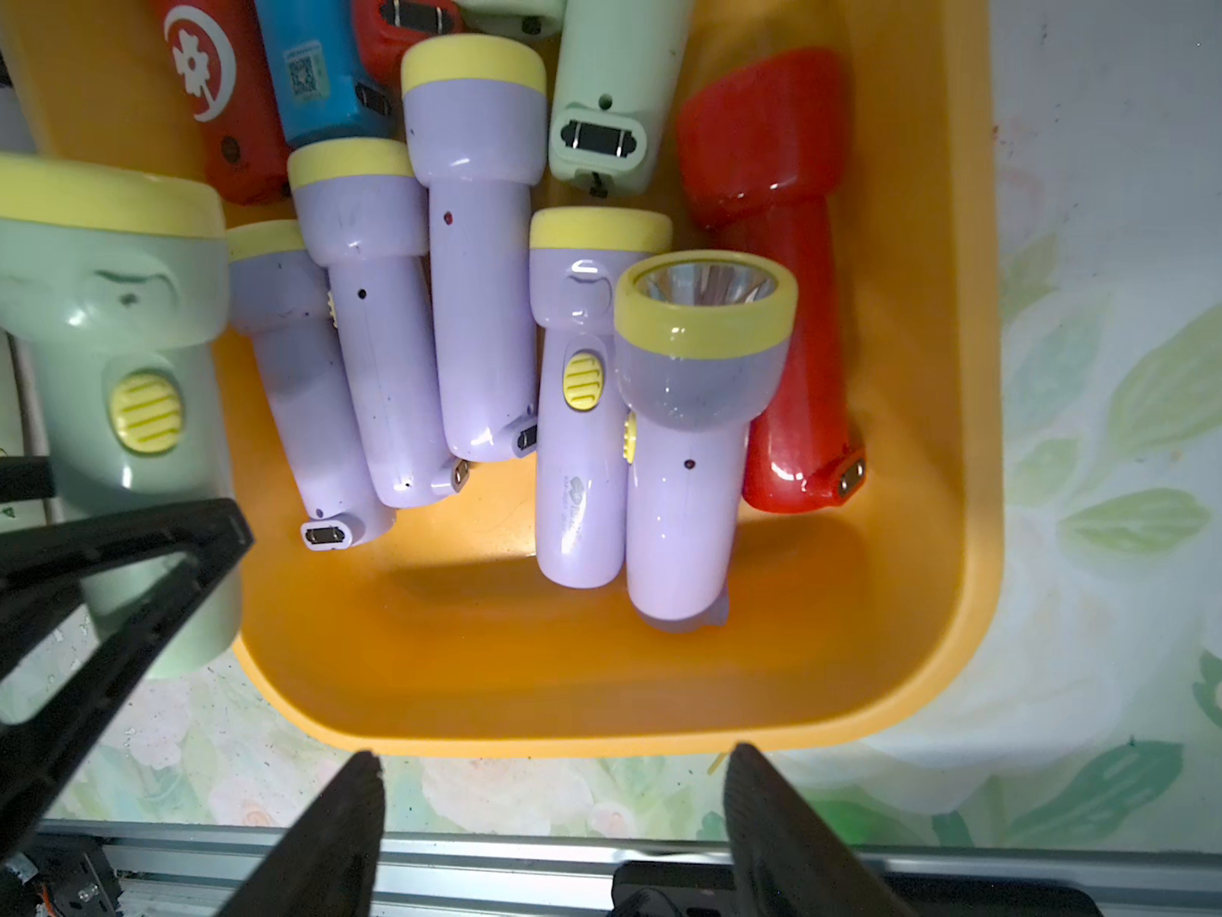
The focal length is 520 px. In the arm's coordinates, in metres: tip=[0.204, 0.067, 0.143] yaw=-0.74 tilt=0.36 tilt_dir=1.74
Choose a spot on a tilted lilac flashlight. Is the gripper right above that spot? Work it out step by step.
Tilted lilac flashlight: pixel (698, 413)
Going straight down, the gripper lands at: (621, 554)
Offset right in the picture ≈ 0.023 m
Offset up in the picture ≈ 0.053 m
Picture right, in the arm's axes = (cos(yaw), sin(yaw)) = (cos(-0.74), sin(-0.74)) = (0.738, -0.674)
Picture up, in the arm's axes = (-sin(yaw), cos(yaw)) = (0.674, 0.738)
Move = offset right * picture right + offset up * picture up = 0.023 * (0.738, -0.674) + 0.053 * (0.674, 0.738) = (0.053, 0.024) m
New position = tip + move = (0.204, 0.067) + (0.053, 0.024) = (0.257, 0.091) m
Length of the move = sqrt(0.053^2 + 0.024^2) = 0.058 m
Lined up (within 0.02 m)? 0.058 >= 0.02, so no
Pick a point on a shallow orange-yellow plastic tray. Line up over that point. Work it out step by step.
Shallow orange-yellow plastic tray: pixel (515, 652)
Going straight down, the gripper lands at: (621, 554)
Offset right in the picture ≈ -0.042 m
Offset up in the picture ≈ -0.045 m
Picture right, in the arm's axes = (cos(yaw), sin(yaw)) = (cos(-0.74), sin(-0.74)) = (0.738, -0.674)
Picture up, in the arm's axes = (-sin(yaw), cos(yaw)) = (0.674, 0.738)
Move = offset right * picture right + offset up * picture up = -0.042 * (0.738, -0.674) + (-0.045) * (0.674, 0.738) = (-0.061, -0.005) m
New position = tip + move = (0.204, 0.067) + (-0.061, -0.005) = (0.143, 0.062) m
Length of the move = sqrt((-0.061)^2 + (-0.005)^2) = 0.061 m
Already lined up (within 0.02 m)? 0.061 >= 0.02, so no
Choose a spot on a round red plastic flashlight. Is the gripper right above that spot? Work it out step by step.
Round red plastic flashlight: pixel (813, 337)
Going straight down, the gripper lands at: (621, 554)
Offset right in the picture ≈ 0.054 m
Offset up in the picture ≈ 0.072 m
Picture right, in the arm's axes = (cos(yaw), sin(yaw)) = (cos(-0.74), sin(-0.74)) = (0.738, -0.674)
Picture up, in the arm's axes = (-sin(yaw), cos(yaw)) = (0.674, 0.738)
Move = offset right * picture right + offset up * picture up = 0.054 * (0.738, -0.674) + 0.072 * (0.674, 0.738) = (0.088, 0.017) m
New position = tip + move = (0.204, 0.067) + (0.088, 0.017) = (0.292, 0.084) m
Length of the move = sqrt(0.088^2 + 0.017^2) = 0.090 m
Lined up (within 0.02 m)? 0.090 >= 0.02, so no
